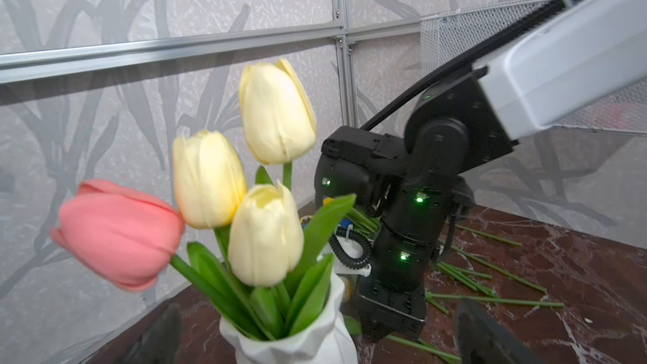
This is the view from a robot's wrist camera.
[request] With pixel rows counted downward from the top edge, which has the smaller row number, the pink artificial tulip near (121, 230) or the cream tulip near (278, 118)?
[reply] the cream tulip
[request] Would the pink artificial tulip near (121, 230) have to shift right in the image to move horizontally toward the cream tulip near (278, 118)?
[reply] yes
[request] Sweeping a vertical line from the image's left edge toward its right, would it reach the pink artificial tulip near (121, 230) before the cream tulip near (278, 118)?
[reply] yes
